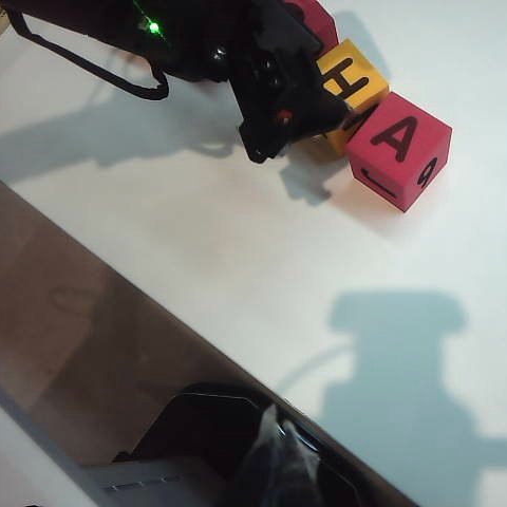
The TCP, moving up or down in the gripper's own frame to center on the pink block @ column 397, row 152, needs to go 27 millimetres down.
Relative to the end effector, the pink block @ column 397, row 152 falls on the right.
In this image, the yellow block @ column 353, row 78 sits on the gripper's right.
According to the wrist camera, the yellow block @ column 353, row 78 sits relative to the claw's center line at 10 millimetres up.
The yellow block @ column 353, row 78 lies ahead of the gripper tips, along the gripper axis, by 286 millimetres.
